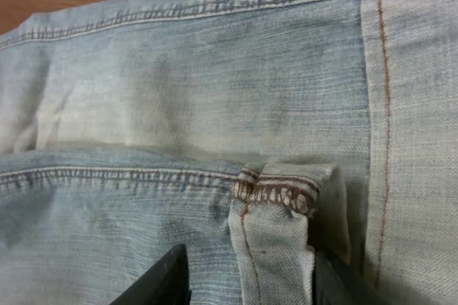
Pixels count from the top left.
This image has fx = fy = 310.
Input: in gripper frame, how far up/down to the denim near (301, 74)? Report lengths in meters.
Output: 0.046 metres up
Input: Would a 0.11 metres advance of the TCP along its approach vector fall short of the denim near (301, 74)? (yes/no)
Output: No
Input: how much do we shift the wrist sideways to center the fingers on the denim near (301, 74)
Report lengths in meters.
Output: 0.018 metres to the right
